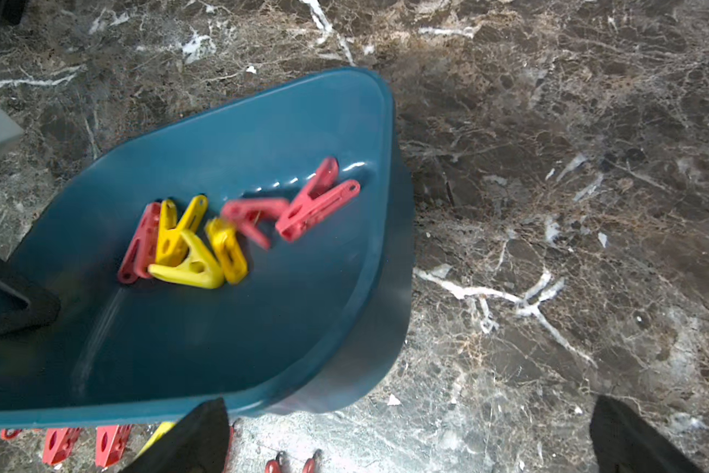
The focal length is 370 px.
- In photo terms, if a rope tied to the yellow clothespin at 221,232 is pulled leftwards, does the yellow clothespin at 221,232 move away from the centre or toward the centre?
= away from the centre
- Which way should the gripper move sideways to back away from the yellow clothespin at 221,232, right or left, from the camera's view?
= right
